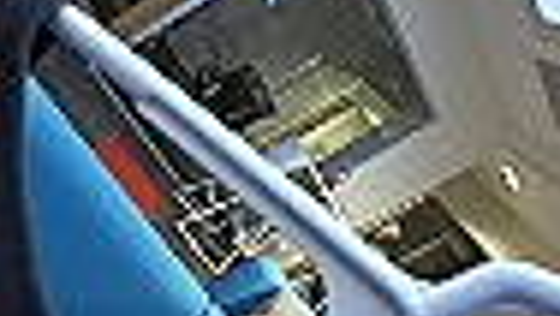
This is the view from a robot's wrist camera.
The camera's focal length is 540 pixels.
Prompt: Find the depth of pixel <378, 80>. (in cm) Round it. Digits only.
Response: 419

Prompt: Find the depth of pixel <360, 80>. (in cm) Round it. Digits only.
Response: 421

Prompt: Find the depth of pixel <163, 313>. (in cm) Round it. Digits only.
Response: 116

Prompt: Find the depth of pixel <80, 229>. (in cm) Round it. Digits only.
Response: 109

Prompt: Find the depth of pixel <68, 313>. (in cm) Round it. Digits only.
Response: 110

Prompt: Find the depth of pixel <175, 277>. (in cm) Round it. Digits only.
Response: 119

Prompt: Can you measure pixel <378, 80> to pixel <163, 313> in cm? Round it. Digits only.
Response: 333

